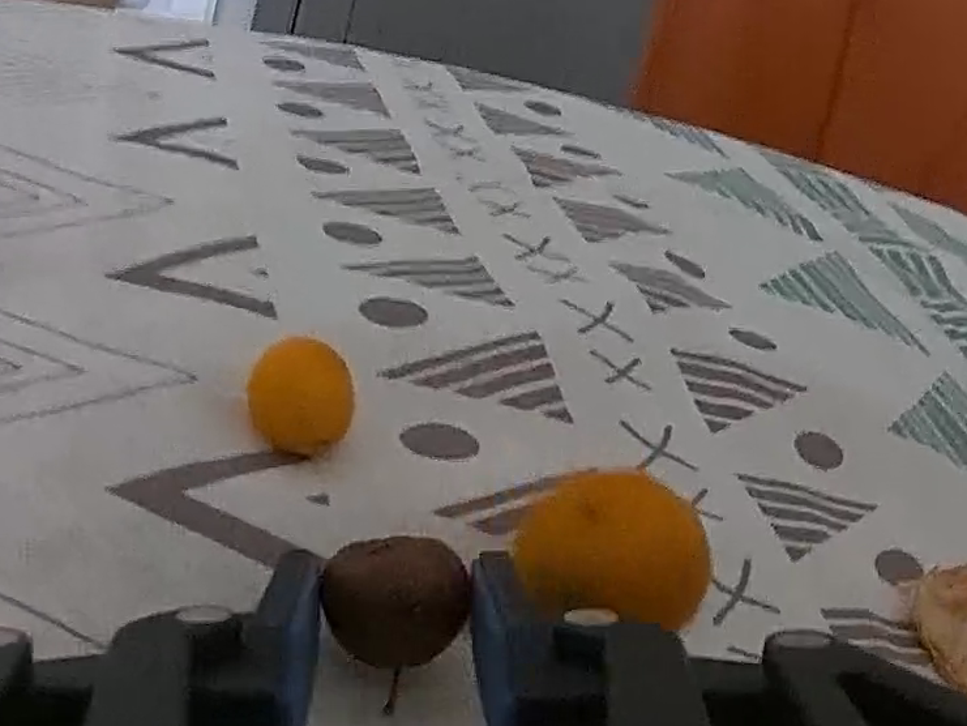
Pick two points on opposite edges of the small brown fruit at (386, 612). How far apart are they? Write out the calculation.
Physical size ≈ 2.2 cm
Endpoints: (341, 647), (460, 557)
Size in the image = √((460 - 341)² + (647 - 557)²) = 149 px
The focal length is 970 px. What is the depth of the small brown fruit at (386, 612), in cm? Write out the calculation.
Depth = focal length × physical size / size in the image = 970 × 2.2 / 149 = 14.3 cm
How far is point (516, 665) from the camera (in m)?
0.104
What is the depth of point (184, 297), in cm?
24.4
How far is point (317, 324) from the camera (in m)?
0.249
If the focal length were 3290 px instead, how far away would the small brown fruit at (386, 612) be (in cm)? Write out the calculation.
Depth = focal length × physical size / size in the image = 3290 × 2.2 / 149 = 48.6 cm
